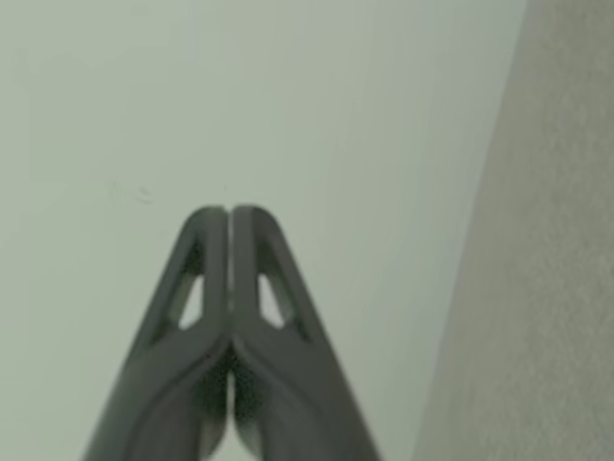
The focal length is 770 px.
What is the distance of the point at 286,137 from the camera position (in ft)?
2.160

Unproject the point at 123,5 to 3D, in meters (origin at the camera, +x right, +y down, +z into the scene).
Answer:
(-0.145, -0.178, 0.579)

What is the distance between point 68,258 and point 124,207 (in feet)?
0.232

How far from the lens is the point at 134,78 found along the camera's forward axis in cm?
61.5

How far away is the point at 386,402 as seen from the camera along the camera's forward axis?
840 mm

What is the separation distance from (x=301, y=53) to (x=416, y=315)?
30.9cm

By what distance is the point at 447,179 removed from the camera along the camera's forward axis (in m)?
0.693

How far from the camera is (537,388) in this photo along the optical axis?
1.131ft

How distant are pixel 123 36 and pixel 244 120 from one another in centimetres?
12.3

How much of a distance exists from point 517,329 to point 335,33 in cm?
31.7

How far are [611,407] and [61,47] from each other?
48.9cm

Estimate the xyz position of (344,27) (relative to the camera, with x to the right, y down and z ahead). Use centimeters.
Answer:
(3.0, -16.2, 60.2)

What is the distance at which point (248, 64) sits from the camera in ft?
2.020

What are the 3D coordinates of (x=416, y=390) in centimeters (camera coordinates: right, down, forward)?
(11.4, 16.9, 83.6)

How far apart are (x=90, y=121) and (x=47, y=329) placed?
0.719ft

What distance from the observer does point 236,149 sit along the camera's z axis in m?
0.660

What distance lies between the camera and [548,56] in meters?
0.340

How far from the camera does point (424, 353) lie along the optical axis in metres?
0.806
